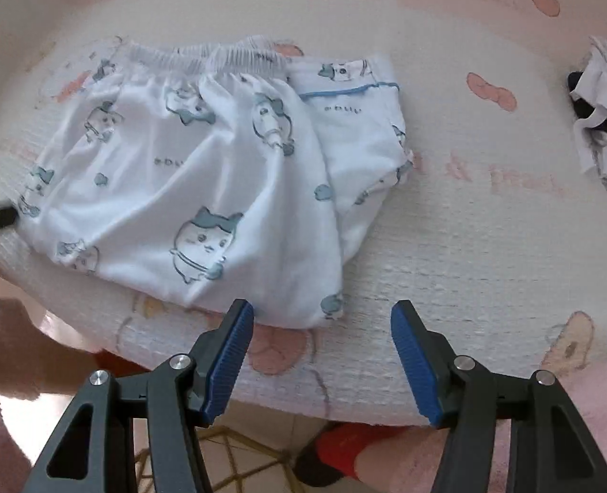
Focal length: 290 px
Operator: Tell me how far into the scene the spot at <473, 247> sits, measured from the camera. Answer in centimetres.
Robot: 14.7 centimetres
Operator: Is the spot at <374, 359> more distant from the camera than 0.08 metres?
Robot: Yes
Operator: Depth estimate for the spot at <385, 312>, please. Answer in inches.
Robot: 5.5 inches
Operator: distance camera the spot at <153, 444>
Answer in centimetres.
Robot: 4.3 centimetres
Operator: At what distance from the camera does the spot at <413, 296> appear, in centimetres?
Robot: 14.2 centimetres
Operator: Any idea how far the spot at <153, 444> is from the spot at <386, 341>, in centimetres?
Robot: 11.9 centimetres
